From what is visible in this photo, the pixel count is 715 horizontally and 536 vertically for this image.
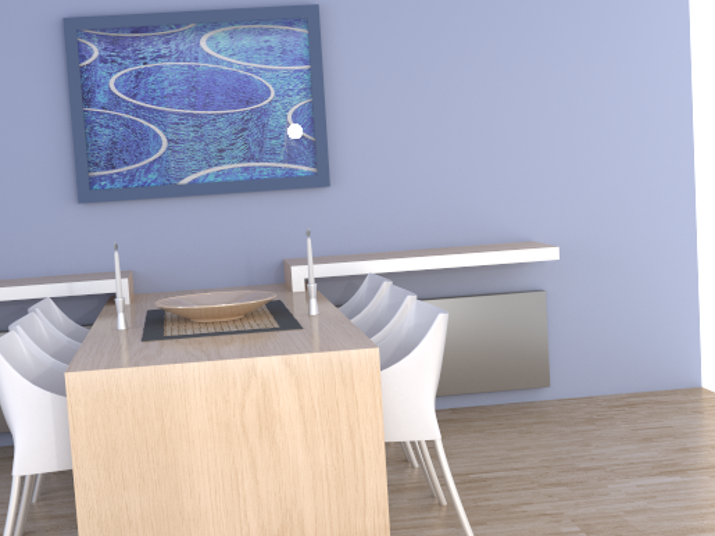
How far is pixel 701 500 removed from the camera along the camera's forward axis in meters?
4.56

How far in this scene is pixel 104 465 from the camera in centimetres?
388

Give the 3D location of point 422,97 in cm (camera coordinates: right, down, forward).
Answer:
(33, -86, 628)

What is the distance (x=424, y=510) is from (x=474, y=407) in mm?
1843

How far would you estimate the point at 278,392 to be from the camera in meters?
3.94

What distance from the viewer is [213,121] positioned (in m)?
6.08

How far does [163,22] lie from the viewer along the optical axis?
6.01 metres

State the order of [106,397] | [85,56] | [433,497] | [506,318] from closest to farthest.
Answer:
1. [106,397]
2. [433,497]
3. [85,56]
4. [506,318]

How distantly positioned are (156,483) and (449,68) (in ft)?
10.3

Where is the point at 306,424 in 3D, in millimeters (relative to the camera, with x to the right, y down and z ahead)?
(-166, 504, 3959)

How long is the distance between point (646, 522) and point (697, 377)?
2.44 meters

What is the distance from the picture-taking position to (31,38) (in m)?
6.00

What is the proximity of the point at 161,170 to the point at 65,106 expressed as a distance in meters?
0.57

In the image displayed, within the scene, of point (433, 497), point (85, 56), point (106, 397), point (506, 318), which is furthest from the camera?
point (506, 318)

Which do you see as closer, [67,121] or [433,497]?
[433,497]

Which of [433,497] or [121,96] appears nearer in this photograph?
[433,497]

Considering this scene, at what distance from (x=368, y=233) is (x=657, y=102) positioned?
5.42ft

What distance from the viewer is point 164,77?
6030mm

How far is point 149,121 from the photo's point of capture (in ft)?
19.8

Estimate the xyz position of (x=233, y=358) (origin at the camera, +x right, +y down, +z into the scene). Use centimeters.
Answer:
(-39, 29, 391)

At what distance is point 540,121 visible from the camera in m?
6.38

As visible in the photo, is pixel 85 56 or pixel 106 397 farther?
pixel 85 56

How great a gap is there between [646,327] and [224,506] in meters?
3.28
